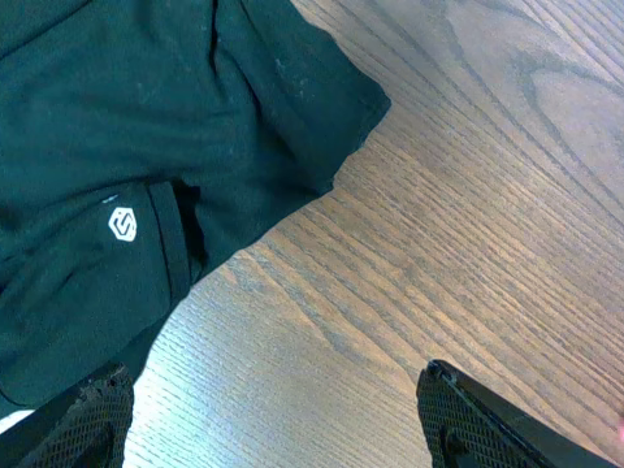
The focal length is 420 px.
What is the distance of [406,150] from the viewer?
0.997ft

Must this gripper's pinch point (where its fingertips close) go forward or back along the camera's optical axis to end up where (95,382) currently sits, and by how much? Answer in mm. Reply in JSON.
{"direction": "back", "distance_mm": 18}

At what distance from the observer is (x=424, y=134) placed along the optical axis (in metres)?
0.308

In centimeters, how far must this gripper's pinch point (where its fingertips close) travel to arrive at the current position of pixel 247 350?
18.5

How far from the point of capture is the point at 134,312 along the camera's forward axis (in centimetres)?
23.0

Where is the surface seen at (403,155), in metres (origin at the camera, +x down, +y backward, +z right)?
(-0.055, -0.303, 0.064)

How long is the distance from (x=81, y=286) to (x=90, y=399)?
175mm

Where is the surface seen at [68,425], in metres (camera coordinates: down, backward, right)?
(0.032, -0.066, -0.040)

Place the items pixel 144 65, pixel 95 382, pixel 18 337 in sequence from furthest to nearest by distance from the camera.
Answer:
pixel 144 65 → pixel 18 337 → pixel 95 382

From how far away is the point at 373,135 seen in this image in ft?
0.981

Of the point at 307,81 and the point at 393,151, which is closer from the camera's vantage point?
the point at 307,81

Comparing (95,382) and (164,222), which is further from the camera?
(164,222)

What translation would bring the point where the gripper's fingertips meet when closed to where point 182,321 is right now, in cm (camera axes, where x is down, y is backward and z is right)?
(2.2, -16.9, -7.4)

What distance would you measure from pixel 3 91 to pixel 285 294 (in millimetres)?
216

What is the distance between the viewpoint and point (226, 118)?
267 mm

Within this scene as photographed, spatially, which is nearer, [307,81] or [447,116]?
[307,81]

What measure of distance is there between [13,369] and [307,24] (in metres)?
0.279

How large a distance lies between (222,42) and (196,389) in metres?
0.224

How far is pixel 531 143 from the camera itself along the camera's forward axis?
326 millimetres

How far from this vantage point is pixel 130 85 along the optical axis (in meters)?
0.260

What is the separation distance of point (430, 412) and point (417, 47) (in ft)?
0.921

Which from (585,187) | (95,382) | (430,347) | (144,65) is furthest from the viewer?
(585,187)

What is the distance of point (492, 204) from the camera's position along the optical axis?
0.317 m

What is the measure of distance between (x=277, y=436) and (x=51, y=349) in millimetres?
149

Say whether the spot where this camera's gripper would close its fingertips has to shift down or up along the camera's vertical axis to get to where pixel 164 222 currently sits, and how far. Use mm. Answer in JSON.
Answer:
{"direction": "up", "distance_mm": 40}

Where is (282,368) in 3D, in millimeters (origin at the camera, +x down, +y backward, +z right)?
(88, -277, -20)

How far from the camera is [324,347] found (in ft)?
0.930
